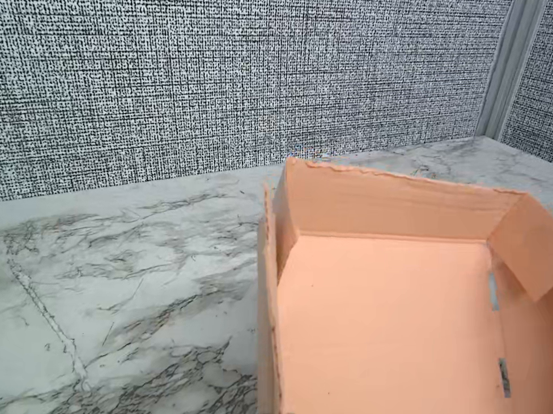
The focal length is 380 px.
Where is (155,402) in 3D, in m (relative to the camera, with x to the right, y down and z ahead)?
(-0.073, 0.111, 0.225)

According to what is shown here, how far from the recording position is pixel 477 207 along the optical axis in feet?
0.67

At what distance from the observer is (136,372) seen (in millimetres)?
243

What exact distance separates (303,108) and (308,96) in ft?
0.06

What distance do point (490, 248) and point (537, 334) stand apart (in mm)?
48

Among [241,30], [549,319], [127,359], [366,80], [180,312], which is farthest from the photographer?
[366,80]

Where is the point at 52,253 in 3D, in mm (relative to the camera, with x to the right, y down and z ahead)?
(-204, 40, 345)

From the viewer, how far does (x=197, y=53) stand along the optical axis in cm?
49.7

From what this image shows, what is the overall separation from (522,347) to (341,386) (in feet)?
0.35

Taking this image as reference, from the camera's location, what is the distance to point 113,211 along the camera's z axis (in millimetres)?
413

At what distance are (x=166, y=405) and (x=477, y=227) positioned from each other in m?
0.21

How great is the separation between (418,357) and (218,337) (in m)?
0.14

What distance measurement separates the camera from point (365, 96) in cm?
63.0

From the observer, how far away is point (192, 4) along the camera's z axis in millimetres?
473

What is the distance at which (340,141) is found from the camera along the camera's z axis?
63.8 cm

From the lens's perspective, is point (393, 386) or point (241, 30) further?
point (241, 30)

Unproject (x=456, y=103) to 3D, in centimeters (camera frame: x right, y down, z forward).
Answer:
(33.7, -18.0, 71.9)

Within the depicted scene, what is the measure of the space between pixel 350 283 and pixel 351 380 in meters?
0.04

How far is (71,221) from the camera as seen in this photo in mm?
394

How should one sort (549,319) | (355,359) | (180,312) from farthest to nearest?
(180,312) → (549,319) → (355,359)

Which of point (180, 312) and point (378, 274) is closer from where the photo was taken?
point (378, 274)

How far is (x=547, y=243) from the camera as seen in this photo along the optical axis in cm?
20.2

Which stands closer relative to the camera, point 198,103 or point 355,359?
point 355,359
